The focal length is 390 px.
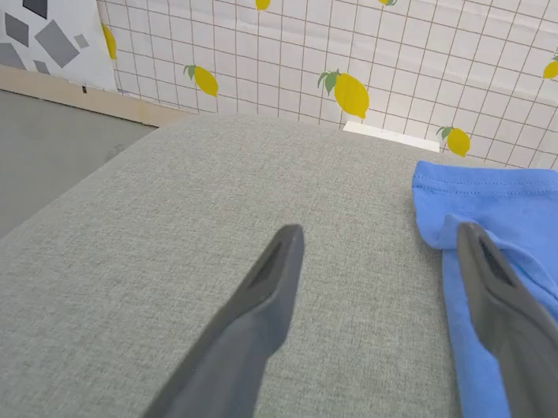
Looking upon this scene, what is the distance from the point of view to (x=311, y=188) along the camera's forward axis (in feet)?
0.955

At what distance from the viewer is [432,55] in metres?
0.735

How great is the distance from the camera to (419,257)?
0.228 meters

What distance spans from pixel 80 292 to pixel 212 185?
0.111 m

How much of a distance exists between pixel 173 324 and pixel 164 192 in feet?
0.379

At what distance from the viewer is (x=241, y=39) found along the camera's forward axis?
0.860m

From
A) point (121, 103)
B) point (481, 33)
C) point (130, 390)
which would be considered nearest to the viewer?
point (130, 390)

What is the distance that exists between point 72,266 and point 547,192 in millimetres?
290

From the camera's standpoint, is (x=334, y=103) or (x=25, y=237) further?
(x=334, y=103)

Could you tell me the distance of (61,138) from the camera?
1054mm

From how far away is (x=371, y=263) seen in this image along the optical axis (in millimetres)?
226

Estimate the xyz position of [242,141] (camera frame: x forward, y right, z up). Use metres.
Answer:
(0.349, -0.030, 0.059)

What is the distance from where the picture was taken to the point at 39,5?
3.224 feet

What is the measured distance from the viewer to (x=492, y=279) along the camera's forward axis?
8.8 cm

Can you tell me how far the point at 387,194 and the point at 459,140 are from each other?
24.83 inches

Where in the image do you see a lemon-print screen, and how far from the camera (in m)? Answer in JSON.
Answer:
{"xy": [413, 33], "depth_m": 0.724}

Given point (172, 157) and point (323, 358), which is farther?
point (172, 157)

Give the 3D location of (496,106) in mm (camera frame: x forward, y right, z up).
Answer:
(738, 450, 219)
